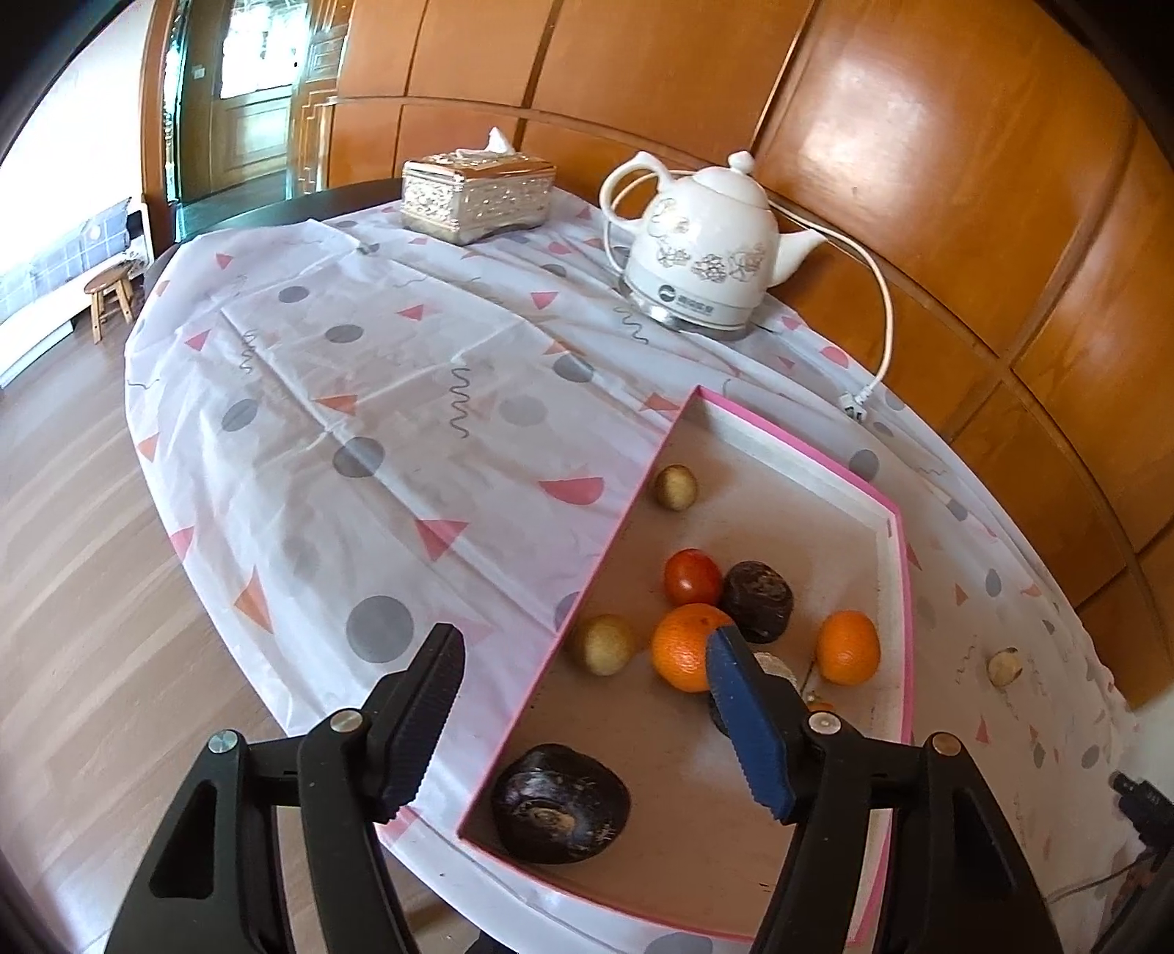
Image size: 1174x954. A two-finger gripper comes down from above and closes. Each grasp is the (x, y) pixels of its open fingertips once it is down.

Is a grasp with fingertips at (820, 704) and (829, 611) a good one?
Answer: Yes

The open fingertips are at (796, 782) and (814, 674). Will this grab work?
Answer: No

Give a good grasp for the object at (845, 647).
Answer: [[810, 608], [845, 713]]

